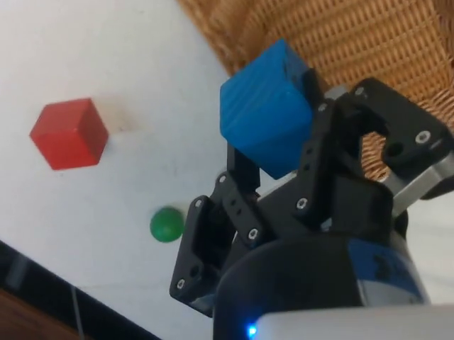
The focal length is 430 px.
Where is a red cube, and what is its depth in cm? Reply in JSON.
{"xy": [69, 134], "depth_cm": 40.9}
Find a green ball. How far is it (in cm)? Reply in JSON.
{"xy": [167, 221], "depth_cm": 53.6}
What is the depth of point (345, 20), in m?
0.35
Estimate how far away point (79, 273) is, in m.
0.69
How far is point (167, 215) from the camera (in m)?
0.54
